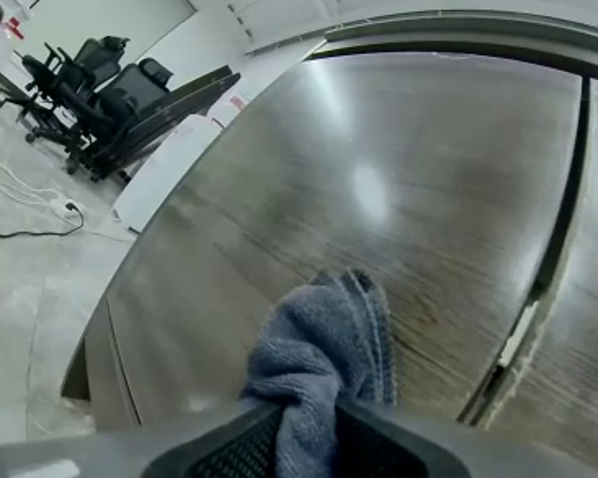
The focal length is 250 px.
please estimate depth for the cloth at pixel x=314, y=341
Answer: The cloth at pixel x=314, y=341 sits about 10.7 cm away.
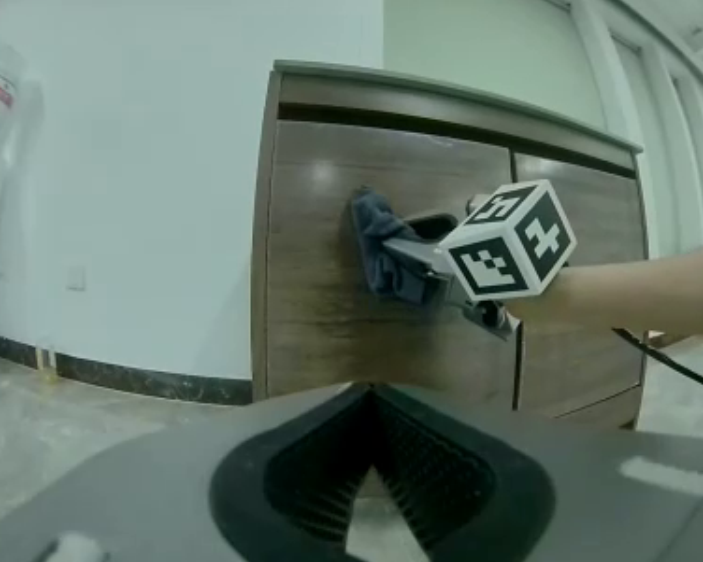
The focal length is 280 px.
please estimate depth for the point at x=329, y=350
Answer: The point at x=329, y=350 sits about 35.3 cm away.
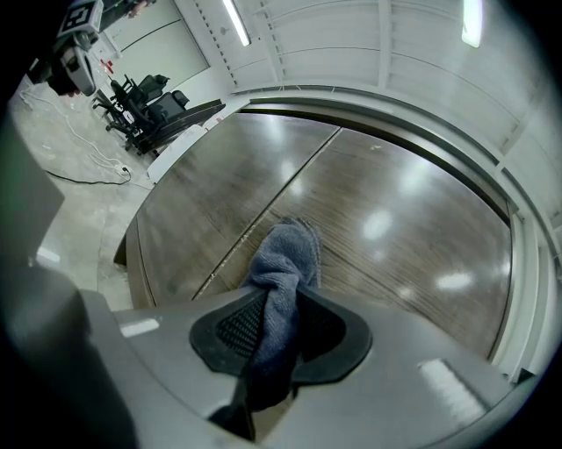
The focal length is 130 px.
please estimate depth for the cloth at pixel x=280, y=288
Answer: The cloth at pixel x=280, y=288 sits about 9.5 cm away.
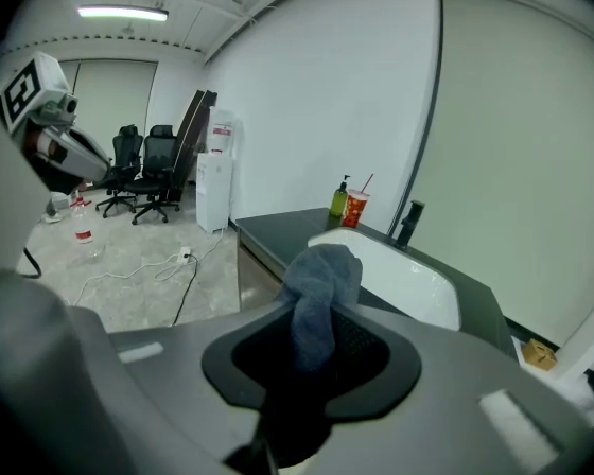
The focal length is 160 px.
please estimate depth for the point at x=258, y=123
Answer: The point at x=258, y=123 sits about 114.1 cm away.
